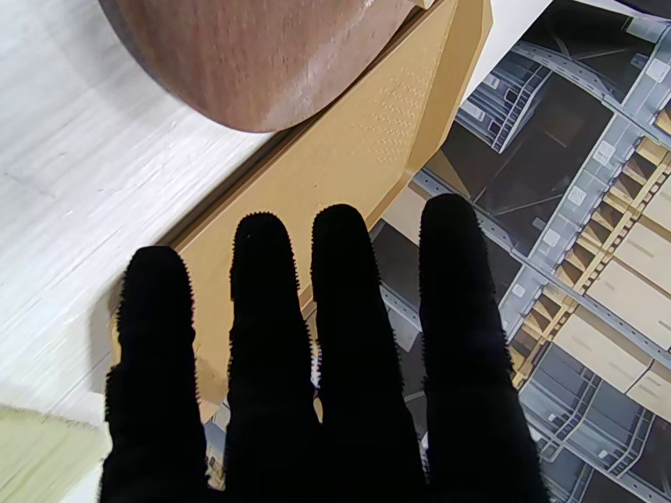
Range to pixel column 508, row 183? (in centimeters)
About 67.9 centimetres.
In this photo, does pixel column 147, row 153 lie less than 7 centimetres from the point the shot was taken from? Yes or no?
No.
Tell me how far it is between pixel column 34, row 218 and pixel column 594, row 333. (in centimeters)
About 69.5 centimetres.
